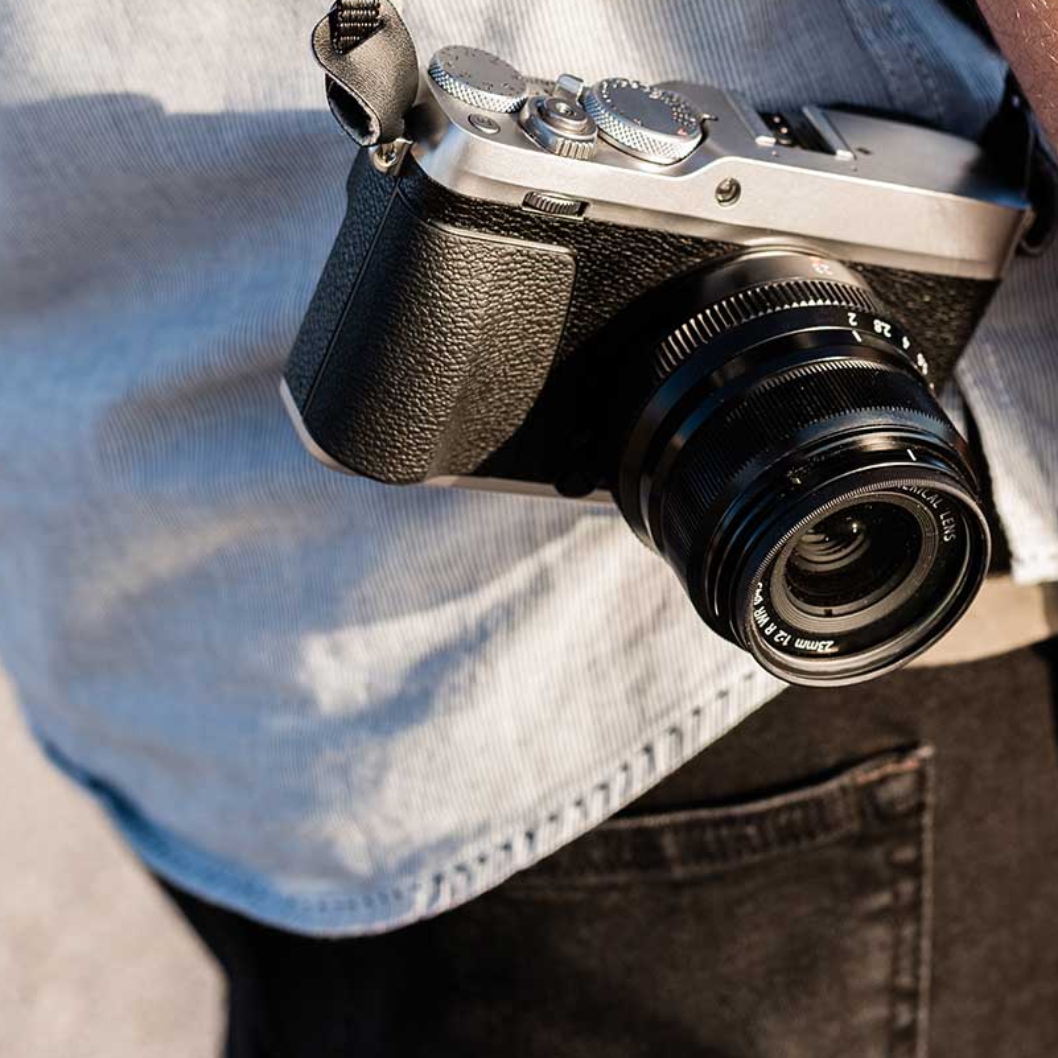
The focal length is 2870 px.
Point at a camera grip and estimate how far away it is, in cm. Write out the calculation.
Pixel: (423, 338)
Edge pixels: (361, 473), (470, 229)
Span in pixels = √((470 - 361)² + (473 - 229)²) = 267 px
Actual span ≈ 4.6 cm
Distance = focal length × actual span / span in pixels = 2870 × 4.6 / 267 = 49.4 cm
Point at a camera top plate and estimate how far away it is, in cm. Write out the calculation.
Pixel: (739, 177)
Edge pixels: (418, 144), (1026, 217)
Span in pixels = √((1026 - 418)² + (217 - 144)²) = 612 px
Actual span ≈ 10.6 cm
Distance = focal length × actual span / span in pixels = 2870 × 10.6 / 612 = 49.7 cm
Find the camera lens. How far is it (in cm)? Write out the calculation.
Pixel: (801, 470)
Edge pixels: (716, 267), (885, 667)
Span in pixels = √((885 - 716)² + (667 - 267)²) = 434 px
Actual span ≈ 7.4 cm
Distance = focal length × actual span / span in pixels = 2870 × 7.4 / 434 = 48.9 cm
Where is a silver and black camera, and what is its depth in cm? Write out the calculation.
Pixel: (682, 341)
Edge pixels: (350, 217), (975, 458)
Span in pixels = √((975 - 350)² + (458 - 217)²) = 670 px
Actual span ≈ 11.5 cm
Distance = focal length × actual span / span in pixels = 2870 × 11.5 / 670 = 49.3 cm
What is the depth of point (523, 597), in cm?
53.5
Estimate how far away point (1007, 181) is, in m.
0.519
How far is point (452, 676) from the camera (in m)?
0.534
